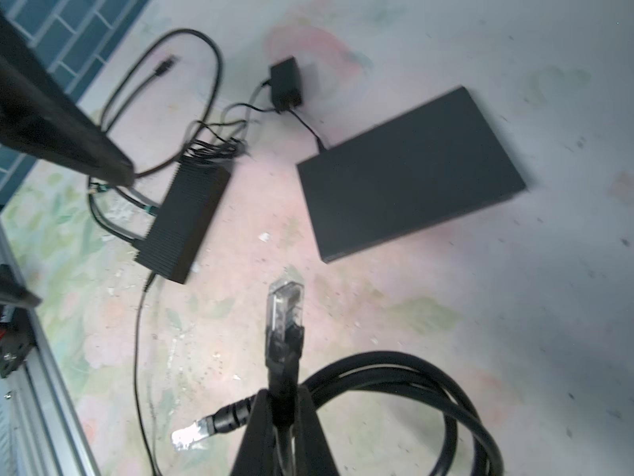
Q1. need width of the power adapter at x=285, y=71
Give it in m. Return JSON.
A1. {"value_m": 0.038}

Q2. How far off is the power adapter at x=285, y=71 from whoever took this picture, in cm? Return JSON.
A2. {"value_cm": 32.1}

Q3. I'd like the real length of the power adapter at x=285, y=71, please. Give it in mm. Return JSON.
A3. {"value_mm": 59}

